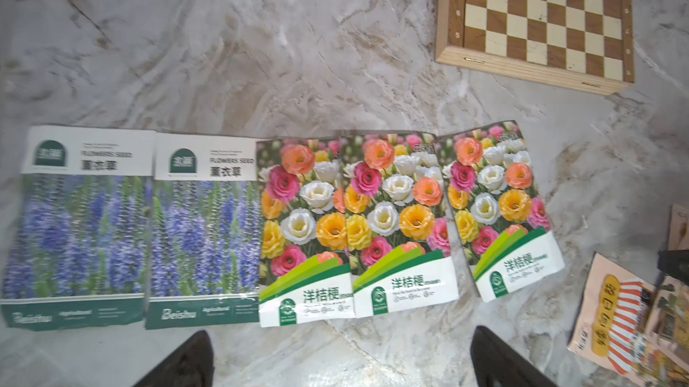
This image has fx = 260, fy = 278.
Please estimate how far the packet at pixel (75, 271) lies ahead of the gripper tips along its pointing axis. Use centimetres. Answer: 11.5
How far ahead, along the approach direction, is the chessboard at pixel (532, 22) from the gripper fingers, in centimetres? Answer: 29.1
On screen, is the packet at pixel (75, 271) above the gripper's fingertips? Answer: yes
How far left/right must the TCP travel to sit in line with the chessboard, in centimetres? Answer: 22.1 to the right
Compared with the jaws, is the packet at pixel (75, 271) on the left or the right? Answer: left
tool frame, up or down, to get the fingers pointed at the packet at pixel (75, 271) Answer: down
